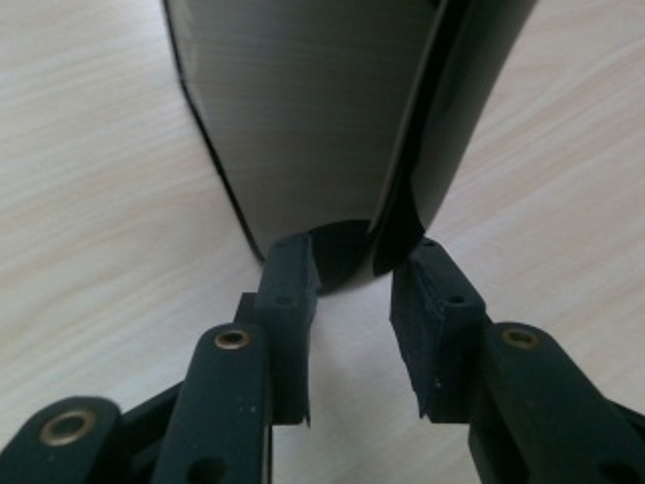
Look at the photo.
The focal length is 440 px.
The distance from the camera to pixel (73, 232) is 16 centimetres.
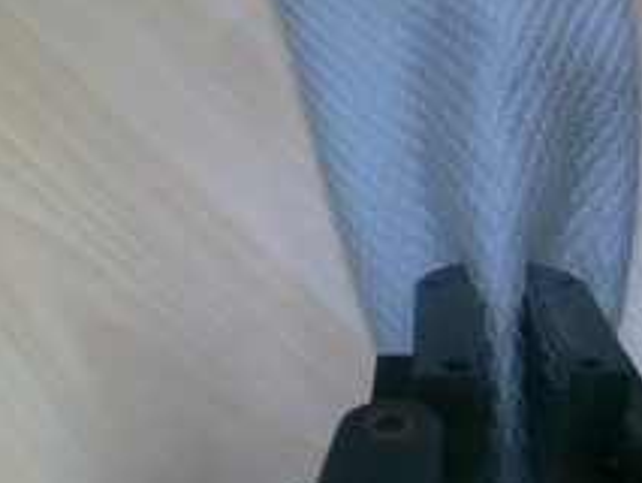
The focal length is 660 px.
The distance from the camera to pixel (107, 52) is 17 centimetres.
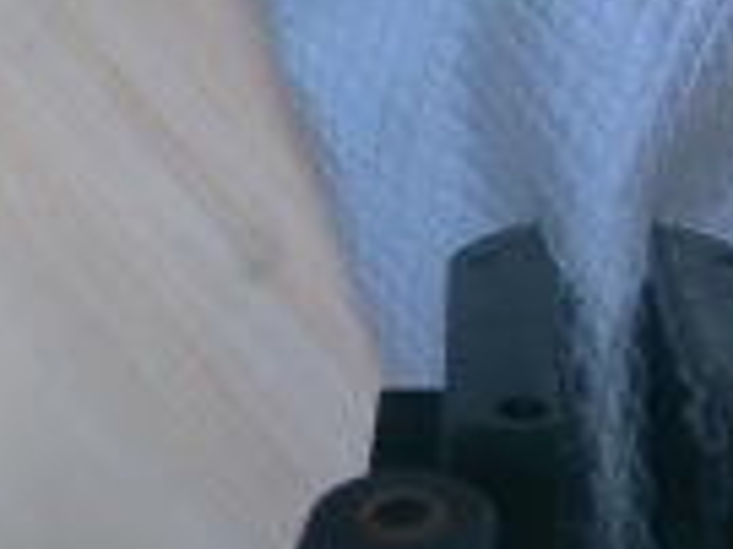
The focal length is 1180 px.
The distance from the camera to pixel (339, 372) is 13 centimetres.
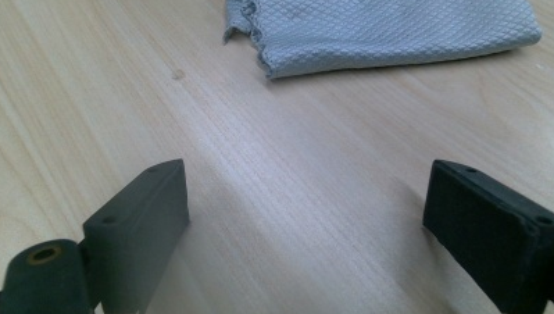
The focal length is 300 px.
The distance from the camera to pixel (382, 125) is 12 centimetres.
